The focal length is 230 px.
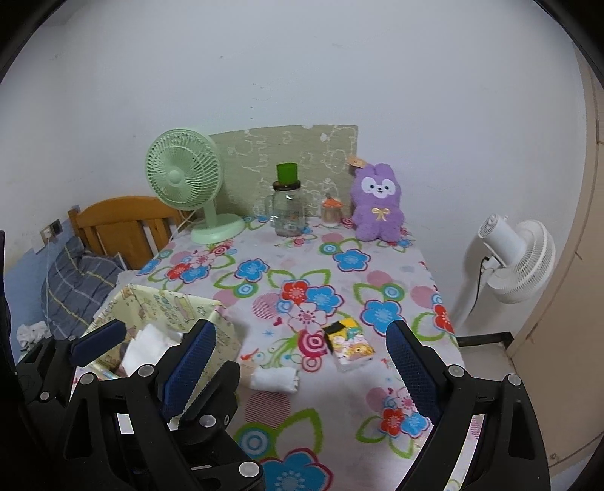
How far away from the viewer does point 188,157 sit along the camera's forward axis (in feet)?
1.452

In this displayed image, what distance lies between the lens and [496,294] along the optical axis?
1.718ft

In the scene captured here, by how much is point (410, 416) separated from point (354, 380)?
93mm

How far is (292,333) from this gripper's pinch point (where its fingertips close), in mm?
236

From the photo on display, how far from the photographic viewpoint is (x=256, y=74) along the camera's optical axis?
0.500m

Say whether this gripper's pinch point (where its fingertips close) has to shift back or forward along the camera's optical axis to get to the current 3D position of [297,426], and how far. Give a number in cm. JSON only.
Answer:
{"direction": "forward", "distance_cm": 9.6}

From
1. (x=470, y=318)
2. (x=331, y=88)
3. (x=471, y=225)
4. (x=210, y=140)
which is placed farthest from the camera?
(x=470, y=318)

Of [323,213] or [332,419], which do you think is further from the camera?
[323,213]

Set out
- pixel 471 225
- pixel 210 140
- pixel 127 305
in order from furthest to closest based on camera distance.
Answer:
pixel 471 225
pixel 210 140
pixel 127 305

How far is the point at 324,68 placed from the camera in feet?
1.550

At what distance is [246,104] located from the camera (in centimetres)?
55.6

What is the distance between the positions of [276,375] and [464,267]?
32.11 inches

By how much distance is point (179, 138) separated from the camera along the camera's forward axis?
423 millimetres

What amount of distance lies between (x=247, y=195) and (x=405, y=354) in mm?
713

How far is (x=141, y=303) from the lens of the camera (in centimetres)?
32.2

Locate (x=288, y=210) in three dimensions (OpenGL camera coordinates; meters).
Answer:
(-0.029, 0.120, -0.575)

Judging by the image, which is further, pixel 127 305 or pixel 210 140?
pixel 210 140

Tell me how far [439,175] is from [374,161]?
0.215 meters

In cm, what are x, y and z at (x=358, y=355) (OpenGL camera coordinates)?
(7.6, -12.7, -28.0)

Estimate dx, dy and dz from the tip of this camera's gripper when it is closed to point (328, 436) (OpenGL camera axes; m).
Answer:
(0.032, -0.170, -0.082)

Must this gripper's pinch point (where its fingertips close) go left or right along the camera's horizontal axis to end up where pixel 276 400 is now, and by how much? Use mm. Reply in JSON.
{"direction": "left", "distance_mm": 32}

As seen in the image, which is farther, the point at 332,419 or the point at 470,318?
the point at 470,318

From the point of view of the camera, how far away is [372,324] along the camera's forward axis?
354 millimetres

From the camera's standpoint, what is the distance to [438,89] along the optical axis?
0.439 m

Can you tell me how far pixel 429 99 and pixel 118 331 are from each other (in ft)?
2.582

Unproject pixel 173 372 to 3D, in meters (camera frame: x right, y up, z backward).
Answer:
(-0.047, -0.042, -0.070)

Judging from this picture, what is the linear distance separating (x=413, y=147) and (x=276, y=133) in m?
0.400
